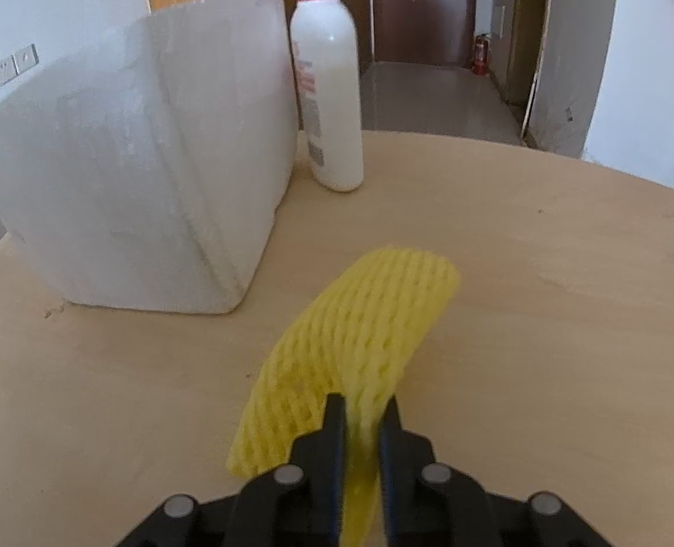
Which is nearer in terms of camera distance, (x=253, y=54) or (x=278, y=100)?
(x=253, y=54)

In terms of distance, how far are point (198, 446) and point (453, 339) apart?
0.449 ft

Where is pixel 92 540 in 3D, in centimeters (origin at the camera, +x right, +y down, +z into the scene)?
(-12.6, 12.6, 10.9)

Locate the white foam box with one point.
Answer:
(137, 177)

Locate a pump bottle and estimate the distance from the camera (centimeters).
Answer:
[331, 89], 21.2 centimeters

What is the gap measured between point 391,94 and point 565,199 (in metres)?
2.681

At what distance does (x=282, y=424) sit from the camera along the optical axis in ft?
0.404

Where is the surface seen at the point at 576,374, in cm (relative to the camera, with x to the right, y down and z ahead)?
(12.3, 5.0, 15.0)

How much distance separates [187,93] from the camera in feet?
0.417

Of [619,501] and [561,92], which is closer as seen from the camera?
[619,501]

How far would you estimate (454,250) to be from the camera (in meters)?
0.219

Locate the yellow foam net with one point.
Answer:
(360,324)

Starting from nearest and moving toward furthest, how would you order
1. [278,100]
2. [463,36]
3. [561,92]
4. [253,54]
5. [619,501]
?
[619,501] → [253,54] → [278,100] → [561,92] → [463,36]

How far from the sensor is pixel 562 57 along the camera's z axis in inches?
48.98

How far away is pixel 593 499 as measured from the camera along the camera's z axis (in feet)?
0.344

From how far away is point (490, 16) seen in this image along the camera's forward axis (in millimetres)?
2624

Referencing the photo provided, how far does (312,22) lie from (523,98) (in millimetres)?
2822

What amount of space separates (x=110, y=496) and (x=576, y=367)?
250 mm

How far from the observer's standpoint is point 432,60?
3.193 meters

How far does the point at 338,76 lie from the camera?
0.205m
